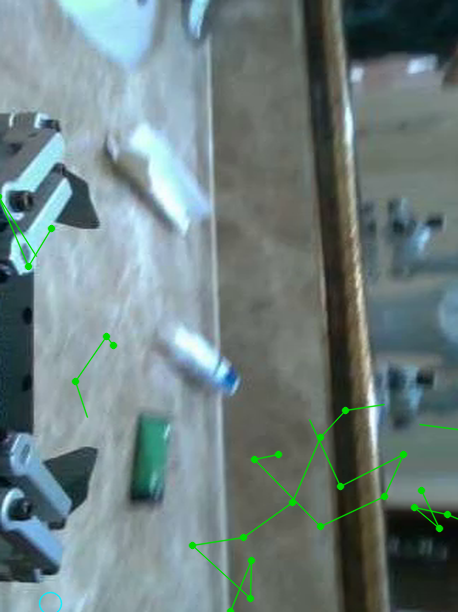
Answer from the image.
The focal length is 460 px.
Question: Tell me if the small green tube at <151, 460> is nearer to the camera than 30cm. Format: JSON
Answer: {"result": false}

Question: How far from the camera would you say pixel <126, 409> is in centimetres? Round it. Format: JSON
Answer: {"result_cm": 50}

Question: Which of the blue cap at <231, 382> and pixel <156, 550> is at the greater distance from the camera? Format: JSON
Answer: {"result": "blue cap at <231, 382>"}

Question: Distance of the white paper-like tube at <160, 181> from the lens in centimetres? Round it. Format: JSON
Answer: {"result_cm": 56}

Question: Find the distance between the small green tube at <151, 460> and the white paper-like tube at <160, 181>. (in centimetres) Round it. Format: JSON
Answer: {"result_cm": 32}

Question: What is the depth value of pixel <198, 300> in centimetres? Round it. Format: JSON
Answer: {"result_cm": 68}

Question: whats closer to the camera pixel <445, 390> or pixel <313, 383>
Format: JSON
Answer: {"result": "pixel <313, 383>"}

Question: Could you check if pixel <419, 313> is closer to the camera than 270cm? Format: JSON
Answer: {"result": true}

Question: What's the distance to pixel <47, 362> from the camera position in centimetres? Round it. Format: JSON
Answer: {"result_cm": 41}

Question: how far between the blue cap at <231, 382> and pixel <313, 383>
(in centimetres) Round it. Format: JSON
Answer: {"result_cm": 10}

